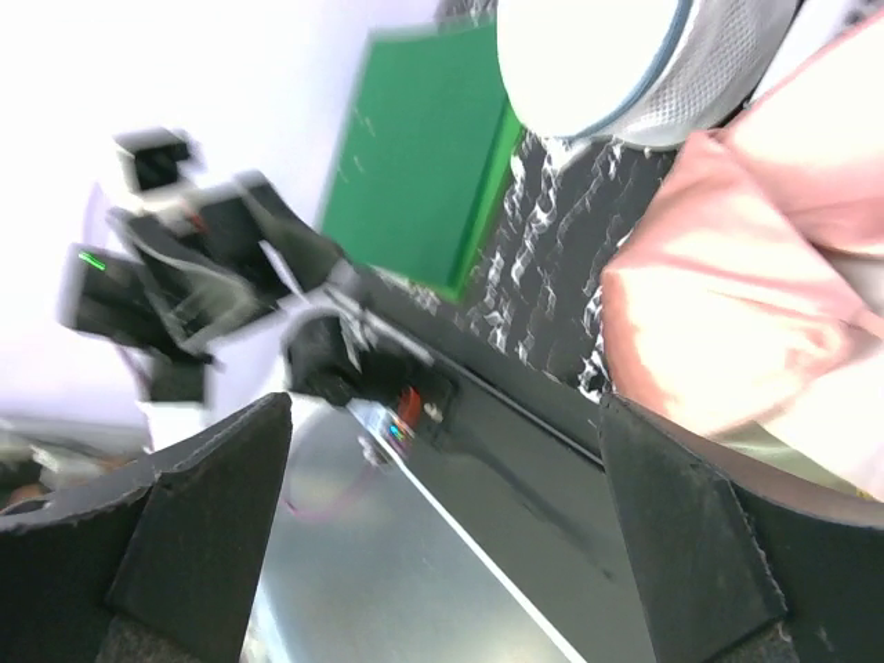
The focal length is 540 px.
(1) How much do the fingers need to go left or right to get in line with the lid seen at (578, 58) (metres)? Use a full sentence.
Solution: Lining my fingers up with the lid seen at (578, 58) takes a sideways move of 0.087 m to the right.
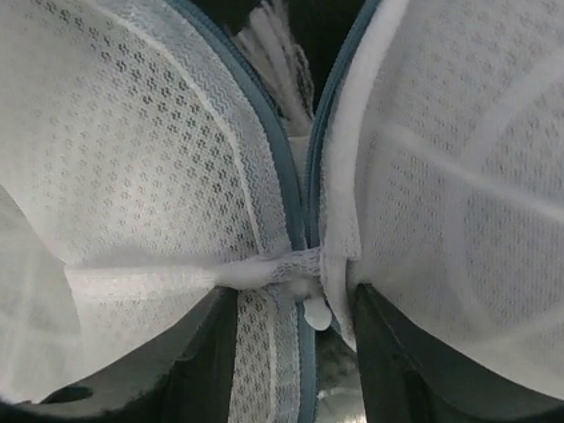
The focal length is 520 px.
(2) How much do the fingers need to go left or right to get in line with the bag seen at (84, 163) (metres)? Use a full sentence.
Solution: Lining my fingers up with the bag seen at (84, 163) takes a sideways move of 0.056 m to the left.
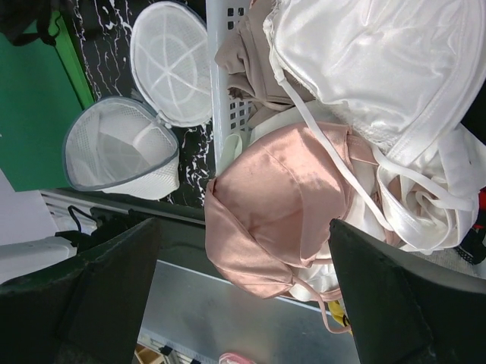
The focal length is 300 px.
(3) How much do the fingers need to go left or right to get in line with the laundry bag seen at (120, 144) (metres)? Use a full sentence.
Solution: Lining my fingers up with the laundry bag seen at (120, 144) takes a sideways move of 0.208 m to the left.
